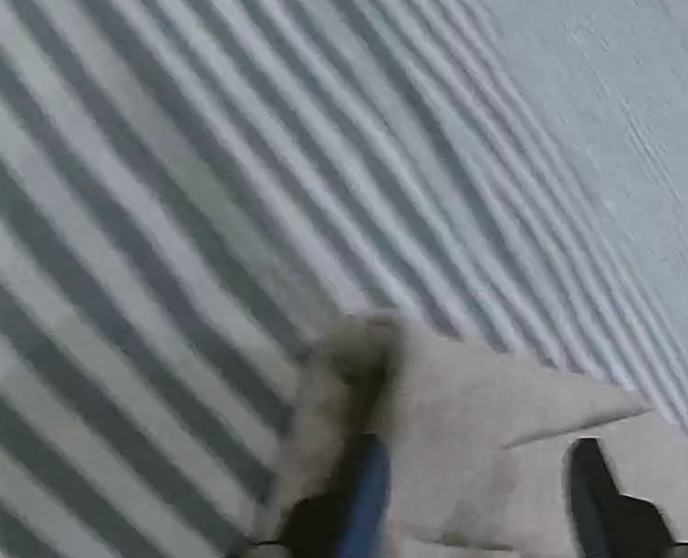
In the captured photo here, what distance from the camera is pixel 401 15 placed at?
0.21 m

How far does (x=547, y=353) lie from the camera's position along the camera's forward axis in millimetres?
217

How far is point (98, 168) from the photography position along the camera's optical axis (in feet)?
0.43

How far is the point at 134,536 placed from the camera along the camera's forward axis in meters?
0.11

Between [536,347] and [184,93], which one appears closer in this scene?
[184,93]

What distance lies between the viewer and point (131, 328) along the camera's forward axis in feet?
0.42

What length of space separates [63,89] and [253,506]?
0.12m

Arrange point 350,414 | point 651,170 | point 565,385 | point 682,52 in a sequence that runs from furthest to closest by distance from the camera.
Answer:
point 682,52, point 651,170, point 565,385, point 350,414

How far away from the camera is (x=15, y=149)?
119 millimetres

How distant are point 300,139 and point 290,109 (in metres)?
0.01

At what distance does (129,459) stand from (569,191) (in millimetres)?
229

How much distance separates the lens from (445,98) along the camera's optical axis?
21.7cm

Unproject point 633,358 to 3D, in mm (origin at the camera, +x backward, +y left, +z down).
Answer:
(-260, -147, 41)

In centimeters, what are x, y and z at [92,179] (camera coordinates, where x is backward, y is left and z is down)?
(-13.0, 6.4, -2.5)

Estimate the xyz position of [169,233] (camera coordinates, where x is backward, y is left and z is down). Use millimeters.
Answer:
(-139, 45, -11)

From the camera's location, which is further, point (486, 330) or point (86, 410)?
point (486, 330)

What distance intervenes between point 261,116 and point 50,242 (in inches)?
2.88

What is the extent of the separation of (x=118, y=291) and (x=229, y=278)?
1.21 inches

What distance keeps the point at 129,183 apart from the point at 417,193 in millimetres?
100

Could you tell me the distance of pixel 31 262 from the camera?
117 mm

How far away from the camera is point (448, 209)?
0.20 m

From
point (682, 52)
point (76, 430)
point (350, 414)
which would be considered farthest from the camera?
point (682, 52)

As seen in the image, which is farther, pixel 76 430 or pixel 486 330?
pixel 486 330
